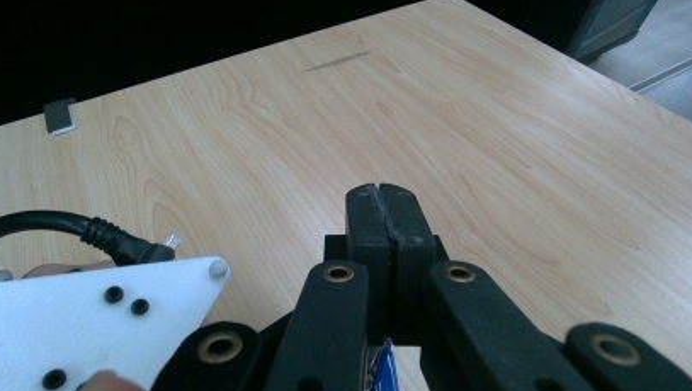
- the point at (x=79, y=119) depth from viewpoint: 35.4 cm.
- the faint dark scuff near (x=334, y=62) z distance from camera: 42.0 cm.
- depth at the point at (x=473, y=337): 5.5 cm.
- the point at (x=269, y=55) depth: 42.7 cm.
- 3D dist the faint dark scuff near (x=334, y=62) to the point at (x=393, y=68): 6.8 cm.
